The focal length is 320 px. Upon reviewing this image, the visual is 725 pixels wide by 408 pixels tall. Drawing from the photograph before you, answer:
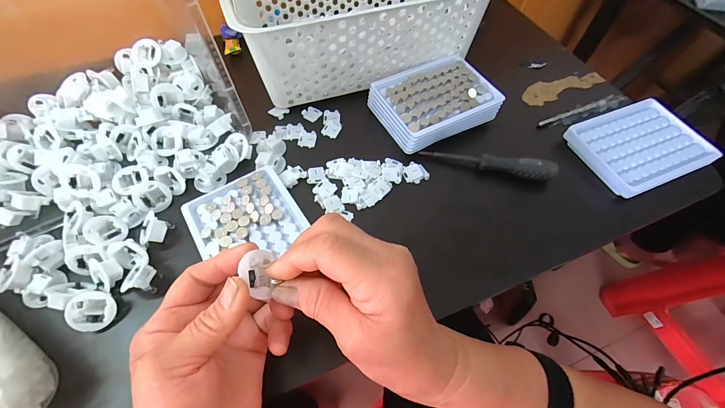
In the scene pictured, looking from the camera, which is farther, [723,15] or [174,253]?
[723,15]

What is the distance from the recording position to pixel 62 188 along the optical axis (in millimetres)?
311

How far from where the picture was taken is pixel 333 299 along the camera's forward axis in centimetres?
19.5

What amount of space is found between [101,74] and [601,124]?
57.8cm

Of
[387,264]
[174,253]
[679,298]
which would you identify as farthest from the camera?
[679,298]

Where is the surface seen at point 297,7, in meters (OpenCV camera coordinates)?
(-0.062, -0.187, 0.306)

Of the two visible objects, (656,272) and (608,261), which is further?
(608,261)

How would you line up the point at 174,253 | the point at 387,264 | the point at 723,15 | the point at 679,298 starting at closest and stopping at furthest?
1. the point at 387,264
2. the point at 174,253
3. the point at 723,15
4. the point at 679,298

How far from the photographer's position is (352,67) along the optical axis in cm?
38.3

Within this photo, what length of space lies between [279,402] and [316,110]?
404mm

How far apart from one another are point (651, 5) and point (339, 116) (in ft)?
2.237

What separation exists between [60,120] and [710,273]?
1435 mm

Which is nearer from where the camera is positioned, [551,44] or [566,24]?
[551,44]

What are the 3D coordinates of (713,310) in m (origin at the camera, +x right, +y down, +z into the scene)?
(1.110, 0.337, 1.011)

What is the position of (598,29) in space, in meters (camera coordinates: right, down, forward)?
(0.518, -0.383, 0.703)

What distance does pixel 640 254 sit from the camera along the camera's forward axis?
1.033m

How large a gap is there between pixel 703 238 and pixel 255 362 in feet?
3.621

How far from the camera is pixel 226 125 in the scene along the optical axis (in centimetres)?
36.7

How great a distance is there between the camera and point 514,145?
39.6 centimetres

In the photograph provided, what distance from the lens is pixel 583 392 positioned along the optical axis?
23.7 centimetres

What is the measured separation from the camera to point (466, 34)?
39.2cm

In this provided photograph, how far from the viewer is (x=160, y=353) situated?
17.7 cm

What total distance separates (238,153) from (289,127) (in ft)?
0.228
